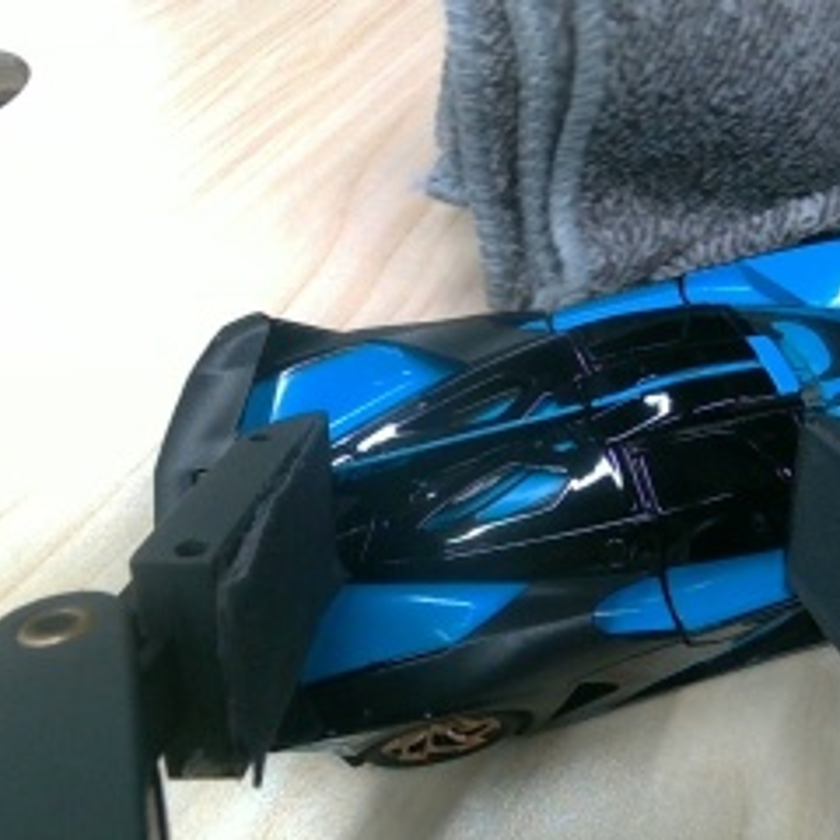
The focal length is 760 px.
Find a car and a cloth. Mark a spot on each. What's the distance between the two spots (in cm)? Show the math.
Car: pixel (565, 446), depth: about 9.4 cm
Cloth: pixel (663, 127), depth: about 14.2 cm
Gap in the image plane: about 6.3 cm
Depth gap = 14.2 - 9.4 = 4.8 cm
Straight-line distance = sqrt(gap in the image plane^2 + depth gap^2) = sqrt(6.3^2 + 4.8^2) = 7.9 cm
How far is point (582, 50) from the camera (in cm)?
13.3
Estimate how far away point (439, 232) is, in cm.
18.6
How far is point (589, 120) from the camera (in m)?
0.139
